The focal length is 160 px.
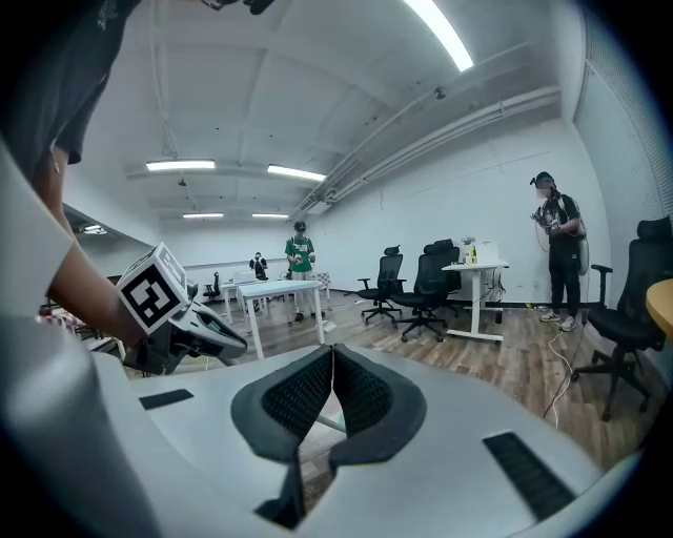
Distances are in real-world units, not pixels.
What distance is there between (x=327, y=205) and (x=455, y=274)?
12.988ft

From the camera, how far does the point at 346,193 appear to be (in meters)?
3.876

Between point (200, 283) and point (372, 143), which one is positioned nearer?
point (372, 143)

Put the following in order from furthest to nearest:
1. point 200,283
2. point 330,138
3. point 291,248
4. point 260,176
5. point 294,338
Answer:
1. point 200,283
2. point 260,176
3. point 330,138
4. point 291,248
5. point 294,338

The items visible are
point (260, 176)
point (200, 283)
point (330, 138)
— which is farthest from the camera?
point (200, 283)

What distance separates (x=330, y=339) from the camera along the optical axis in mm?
1834

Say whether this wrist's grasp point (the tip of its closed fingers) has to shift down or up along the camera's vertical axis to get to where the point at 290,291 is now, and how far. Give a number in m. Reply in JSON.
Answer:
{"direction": "down", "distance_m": 0.212}

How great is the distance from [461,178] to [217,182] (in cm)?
548.6

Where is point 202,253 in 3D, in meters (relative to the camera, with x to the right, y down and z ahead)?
(-4.541, -0.415, 4.483)

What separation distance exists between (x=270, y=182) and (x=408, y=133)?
142.82 inches

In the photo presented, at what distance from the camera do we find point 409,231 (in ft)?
9.751

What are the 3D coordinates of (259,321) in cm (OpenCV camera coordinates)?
(-145.7, 106.3, 278.2)

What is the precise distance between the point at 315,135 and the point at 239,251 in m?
4.474

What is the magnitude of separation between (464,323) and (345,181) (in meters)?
4.183

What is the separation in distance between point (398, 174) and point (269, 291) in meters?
3.354

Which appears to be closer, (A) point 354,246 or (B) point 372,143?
(B) point 372,143

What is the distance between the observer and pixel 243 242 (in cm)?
523.9

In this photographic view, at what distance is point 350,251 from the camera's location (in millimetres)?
4526

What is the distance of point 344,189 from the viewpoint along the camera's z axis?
3.658 metres

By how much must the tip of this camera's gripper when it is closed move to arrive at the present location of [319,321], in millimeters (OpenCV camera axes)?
(-173, 572, 1620)

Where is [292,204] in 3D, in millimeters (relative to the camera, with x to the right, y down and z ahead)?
(-1555, -2272, 5512)

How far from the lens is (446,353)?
1150mm

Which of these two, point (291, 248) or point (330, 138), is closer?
point (291, 248)

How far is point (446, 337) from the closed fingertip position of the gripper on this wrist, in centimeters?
190.1

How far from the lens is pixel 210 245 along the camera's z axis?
4.645 m

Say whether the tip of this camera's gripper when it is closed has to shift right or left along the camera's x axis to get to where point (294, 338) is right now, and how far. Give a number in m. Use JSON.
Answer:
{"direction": "left", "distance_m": 0.523}

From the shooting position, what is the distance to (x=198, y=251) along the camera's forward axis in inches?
173.46
